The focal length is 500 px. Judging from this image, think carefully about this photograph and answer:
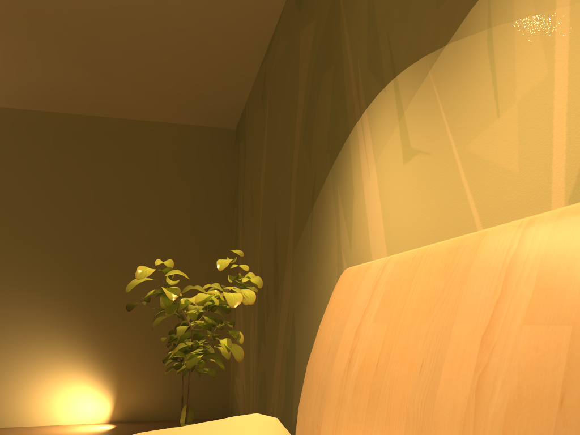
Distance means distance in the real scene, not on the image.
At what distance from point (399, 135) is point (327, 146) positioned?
59 cm

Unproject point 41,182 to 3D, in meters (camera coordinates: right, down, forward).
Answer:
(-1.95, -0.28, 3.94)

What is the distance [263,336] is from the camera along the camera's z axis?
2767mm

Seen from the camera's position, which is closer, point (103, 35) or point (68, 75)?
point (103, 35)

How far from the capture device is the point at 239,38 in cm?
301

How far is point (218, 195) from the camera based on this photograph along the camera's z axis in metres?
4.27

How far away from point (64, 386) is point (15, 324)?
22.9 inches

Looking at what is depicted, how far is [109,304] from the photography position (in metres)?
3.89

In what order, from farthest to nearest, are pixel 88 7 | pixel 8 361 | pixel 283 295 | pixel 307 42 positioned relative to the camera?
pixel 8 361, pixel 88 7, pixel 283 295, pixel 307 42

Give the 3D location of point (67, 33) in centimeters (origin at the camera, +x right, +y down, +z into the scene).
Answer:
(-131, -108, 295)

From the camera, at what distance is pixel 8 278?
3.76m

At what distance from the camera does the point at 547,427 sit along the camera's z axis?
51 centimetres

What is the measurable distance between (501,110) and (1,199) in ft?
12.9

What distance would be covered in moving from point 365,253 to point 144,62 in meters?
2.46

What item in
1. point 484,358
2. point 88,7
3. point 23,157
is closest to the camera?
point 484,358

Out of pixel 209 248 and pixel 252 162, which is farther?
pixel 209 248

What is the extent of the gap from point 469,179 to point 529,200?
0.17 m

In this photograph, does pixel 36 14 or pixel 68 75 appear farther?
pixel 68 75

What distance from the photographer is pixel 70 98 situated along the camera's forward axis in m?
3.82

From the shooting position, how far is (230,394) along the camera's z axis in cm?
391

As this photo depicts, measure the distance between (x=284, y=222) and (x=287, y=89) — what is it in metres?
0.67

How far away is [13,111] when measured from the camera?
157 inches

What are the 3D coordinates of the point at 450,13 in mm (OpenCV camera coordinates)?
(336, -428, 1054)
